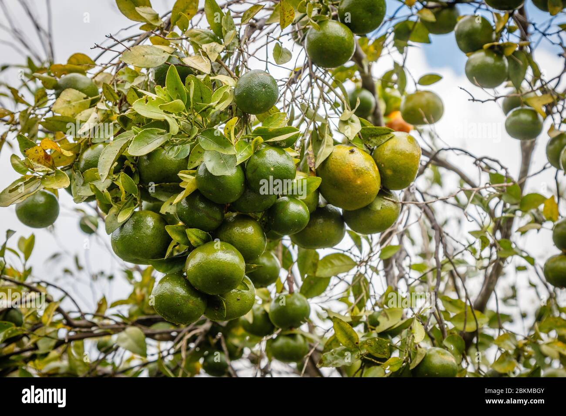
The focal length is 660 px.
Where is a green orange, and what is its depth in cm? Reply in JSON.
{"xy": [348, 178], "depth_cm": 77.3}
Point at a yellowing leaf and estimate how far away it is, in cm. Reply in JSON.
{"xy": [145, 56], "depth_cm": 73.3}
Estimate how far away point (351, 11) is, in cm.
86.3
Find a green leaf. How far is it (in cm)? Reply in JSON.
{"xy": [113, 153], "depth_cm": 69.5}
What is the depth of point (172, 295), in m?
0.69
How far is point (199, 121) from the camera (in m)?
0.70
